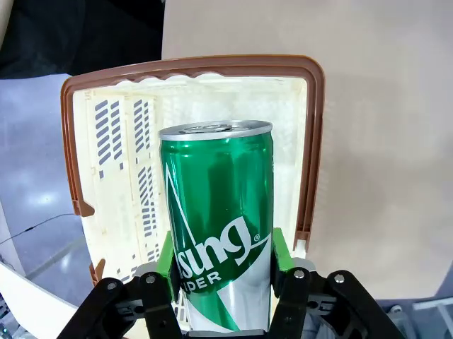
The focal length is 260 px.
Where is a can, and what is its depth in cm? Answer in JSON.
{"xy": [217, 162], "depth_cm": 9.5}
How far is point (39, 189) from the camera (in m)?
1.799
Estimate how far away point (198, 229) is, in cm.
10.3
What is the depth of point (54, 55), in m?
0.426
